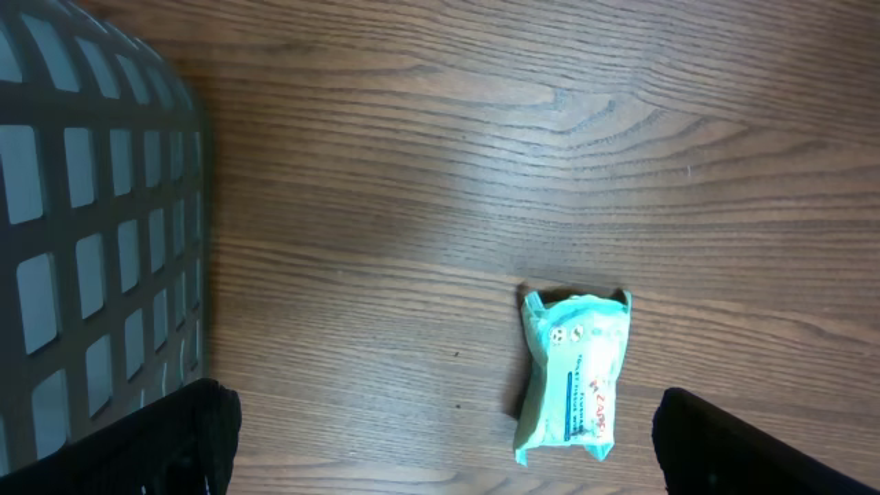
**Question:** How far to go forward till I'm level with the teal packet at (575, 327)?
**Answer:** 0.163 m

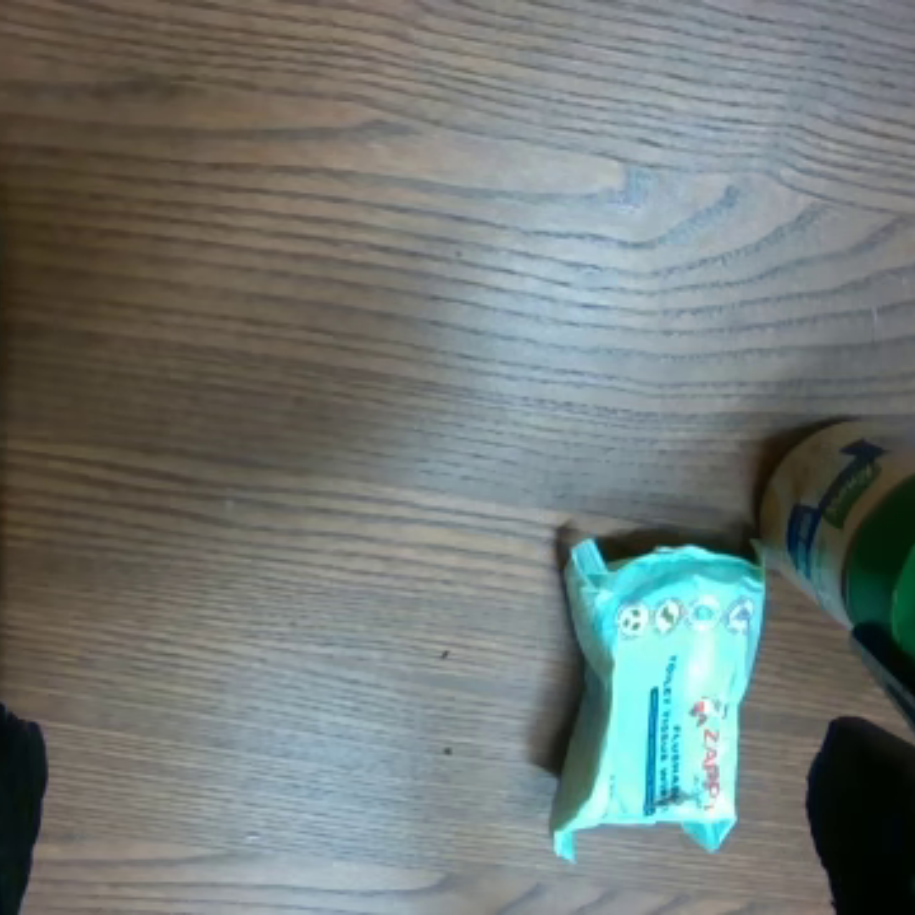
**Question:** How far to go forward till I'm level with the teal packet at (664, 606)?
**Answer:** 0.164 m

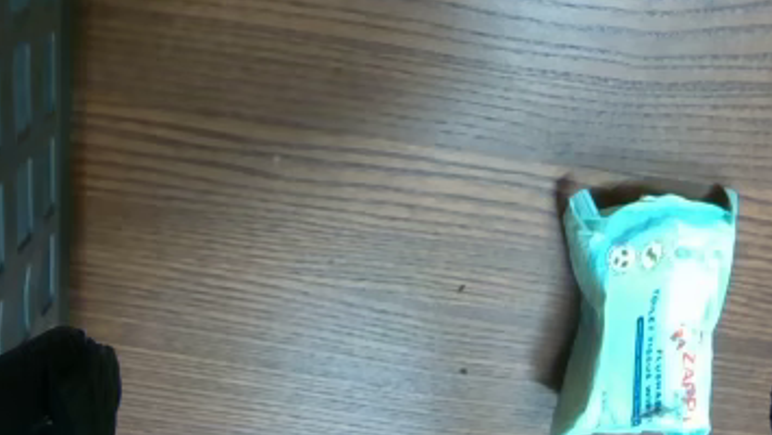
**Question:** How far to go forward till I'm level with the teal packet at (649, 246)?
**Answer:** 0.164 m

